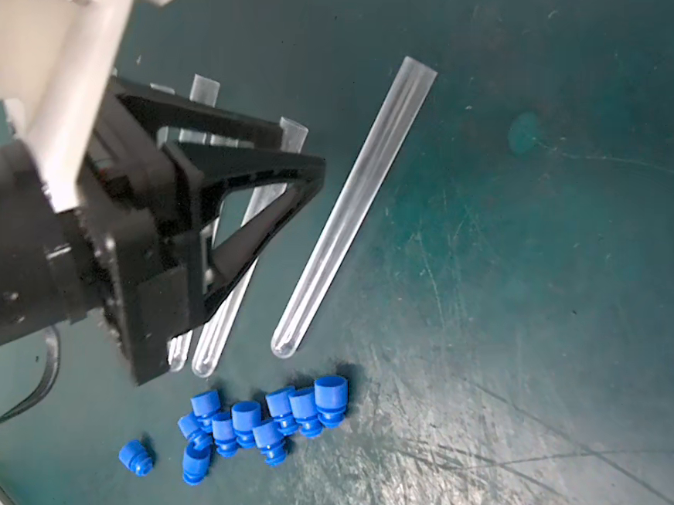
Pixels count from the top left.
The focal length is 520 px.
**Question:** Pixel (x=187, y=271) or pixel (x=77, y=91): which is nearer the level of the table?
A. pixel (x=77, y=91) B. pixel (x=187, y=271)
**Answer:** B

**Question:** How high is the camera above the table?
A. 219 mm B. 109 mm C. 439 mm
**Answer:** A

